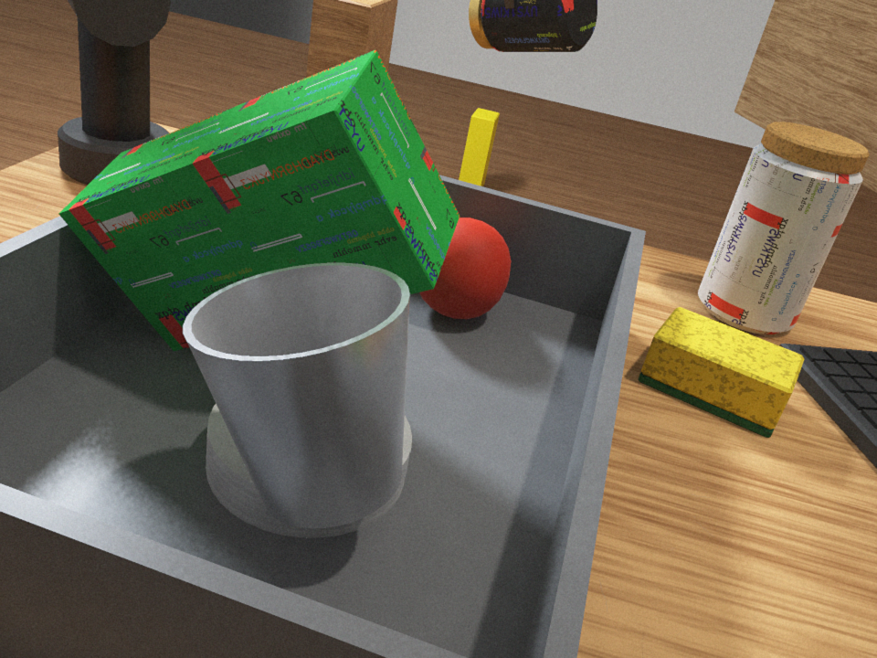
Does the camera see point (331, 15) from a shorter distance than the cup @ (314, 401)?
Nope

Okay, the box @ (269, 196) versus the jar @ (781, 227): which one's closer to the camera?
box

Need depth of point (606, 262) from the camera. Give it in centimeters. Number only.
56.3

